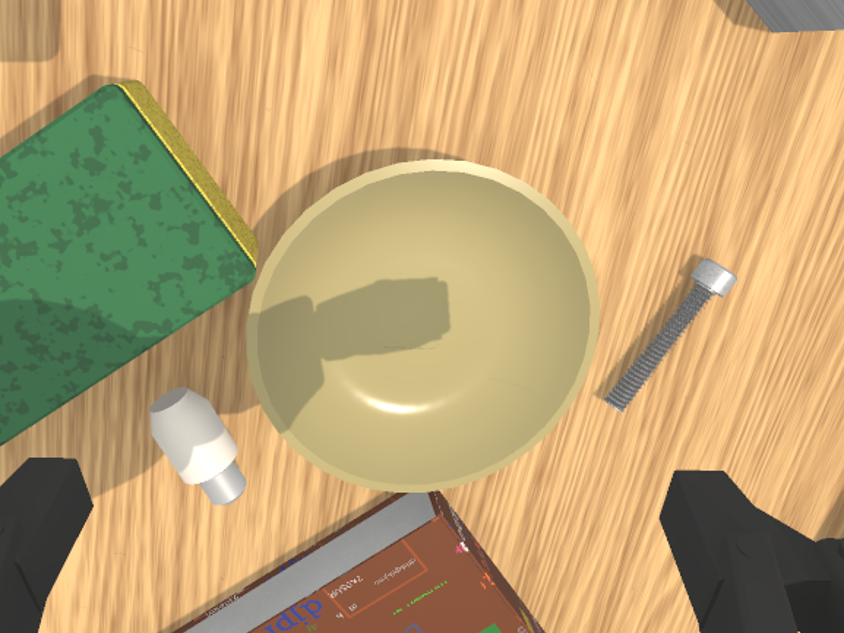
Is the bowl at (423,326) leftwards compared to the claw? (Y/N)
N
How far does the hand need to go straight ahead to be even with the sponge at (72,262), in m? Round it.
0.06 metres forward.
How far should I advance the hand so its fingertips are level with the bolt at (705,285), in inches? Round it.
4 inches or so.
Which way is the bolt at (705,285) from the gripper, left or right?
Right!
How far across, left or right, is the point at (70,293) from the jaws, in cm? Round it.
8 centimetres to the left or so.
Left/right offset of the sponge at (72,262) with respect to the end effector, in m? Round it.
My estimate is 0.08 metres to the left.
